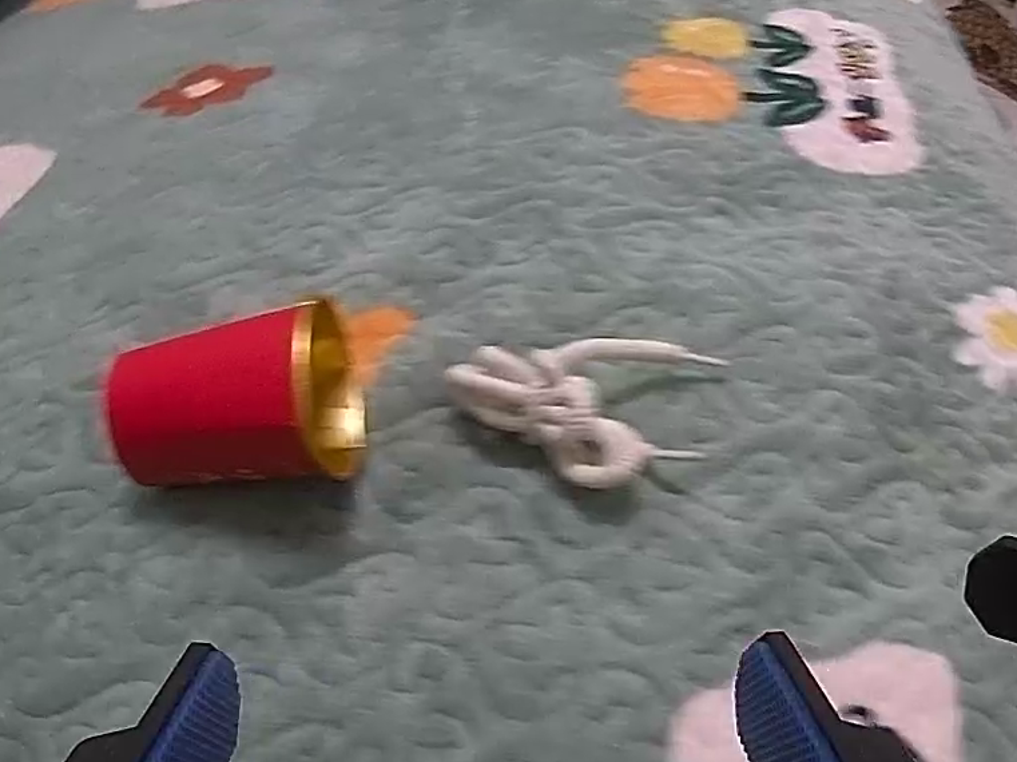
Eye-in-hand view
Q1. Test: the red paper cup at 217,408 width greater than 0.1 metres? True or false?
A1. false

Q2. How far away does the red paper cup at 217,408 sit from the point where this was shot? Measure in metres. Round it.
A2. 0.26 metres

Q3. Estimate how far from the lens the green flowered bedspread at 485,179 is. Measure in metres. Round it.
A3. 0.41 metres

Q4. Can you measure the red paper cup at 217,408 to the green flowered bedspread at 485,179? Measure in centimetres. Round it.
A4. 22 centimetres

